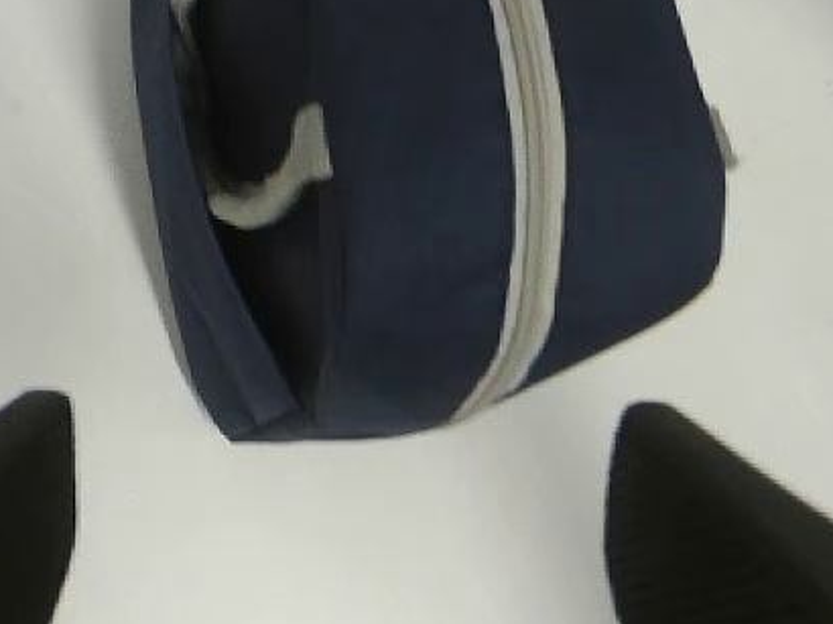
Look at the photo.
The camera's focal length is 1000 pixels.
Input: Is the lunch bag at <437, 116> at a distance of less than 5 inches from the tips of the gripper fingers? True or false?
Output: False.
